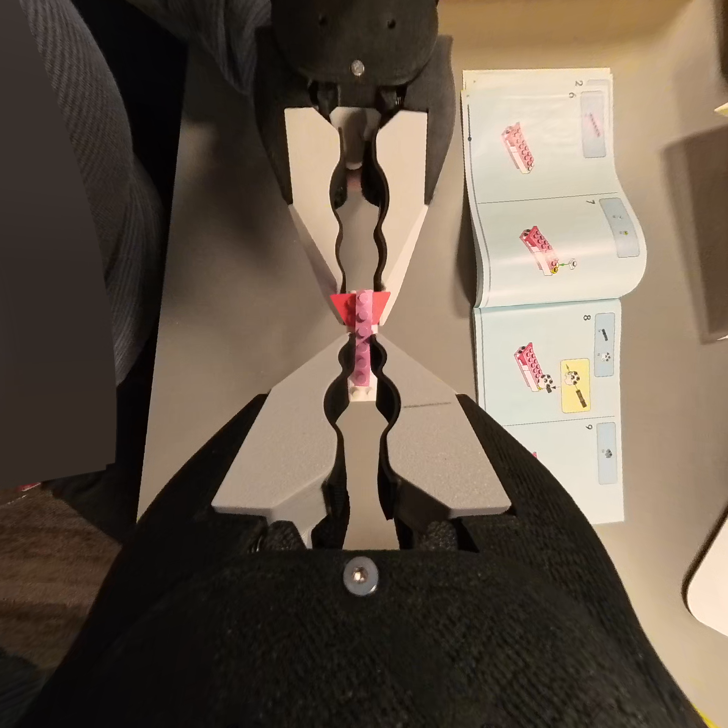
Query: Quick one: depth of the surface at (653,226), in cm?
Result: 26.1 cm.
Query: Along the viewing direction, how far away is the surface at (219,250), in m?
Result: 0.246 m.
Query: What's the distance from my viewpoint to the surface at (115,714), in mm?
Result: 38 mm.
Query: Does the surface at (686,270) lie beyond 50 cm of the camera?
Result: No.
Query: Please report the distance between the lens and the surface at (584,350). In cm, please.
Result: 26.2 cm.
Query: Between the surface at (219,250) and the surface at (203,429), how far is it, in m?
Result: 0.147 m.
